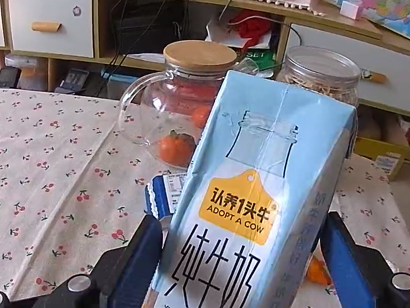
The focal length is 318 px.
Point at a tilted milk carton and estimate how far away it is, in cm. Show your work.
Location: (248, 214)
Edge pixels: (177, 205), (309, 255)
Size in the image = √((309 - 177)² + (255 - 205)²) = 141 px
Actual size ≈ 4.8 cm
Depth = focal length · actual size / size in the image = 318 · 4.8 / 141 = 10.8 cm
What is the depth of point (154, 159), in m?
0.38
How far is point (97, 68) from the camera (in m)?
0.95
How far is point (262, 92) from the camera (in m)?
0.11
